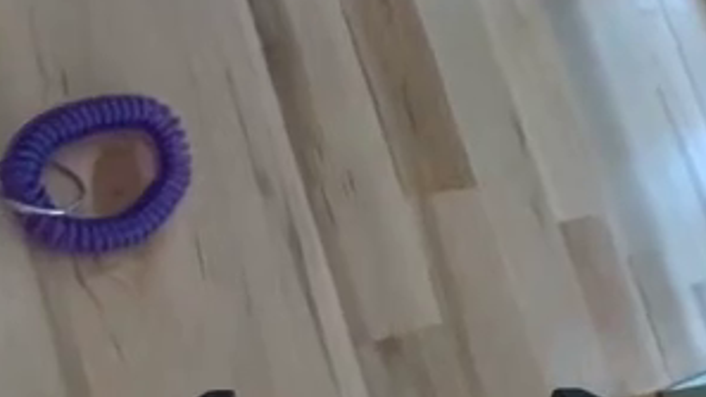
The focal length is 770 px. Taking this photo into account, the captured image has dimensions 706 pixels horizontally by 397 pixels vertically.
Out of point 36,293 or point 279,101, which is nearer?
point 36,293

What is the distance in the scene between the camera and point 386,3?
32.5 centimetres

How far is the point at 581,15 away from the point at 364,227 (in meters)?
0.219

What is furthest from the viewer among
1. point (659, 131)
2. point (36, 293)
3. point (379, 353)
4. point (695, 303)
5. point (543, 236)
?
point (659, 131)

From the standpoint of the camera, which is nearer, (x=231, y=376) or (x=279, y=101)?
(x=231, y=376)

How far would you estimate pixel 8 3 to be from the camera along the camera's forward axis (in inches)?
8.68

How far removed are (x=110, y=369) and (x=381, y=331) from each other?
0.315 feet

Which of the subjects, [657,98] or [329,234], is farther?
[657,98]

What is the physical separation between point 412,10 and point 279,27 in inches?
2.95

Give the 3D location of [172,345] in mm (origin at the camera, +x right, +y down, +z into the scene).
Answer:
(-51, 41, 211)

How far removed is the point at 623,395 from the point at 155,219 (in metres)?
0.221

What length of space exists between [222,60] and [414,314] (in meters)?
0.109

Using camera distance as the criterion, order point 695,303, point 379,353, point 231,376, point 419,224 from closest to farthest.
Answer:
point 231,376 → point 379,353 → point 419,224 → point 695,303

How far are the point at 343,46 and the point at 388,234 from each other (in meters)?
0.075

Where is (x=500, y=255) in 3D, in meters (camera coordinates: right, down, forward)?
(0.060, 0.024, 0.311)

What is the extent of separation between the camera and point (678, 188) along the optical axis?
0.422 metres

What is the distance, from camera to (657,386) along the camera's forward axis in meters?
0.346

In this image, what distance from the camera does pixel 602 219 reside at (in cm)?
36.7

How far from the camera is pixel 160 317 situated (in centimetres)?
21.2

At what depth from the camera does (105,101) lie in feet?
0.714

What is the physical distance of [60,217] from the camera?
0.649 ft

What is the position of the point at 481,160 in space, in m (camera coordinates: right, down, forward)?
(0.054, -0.015, 0.326)

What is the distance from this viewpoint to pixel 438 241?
292mm
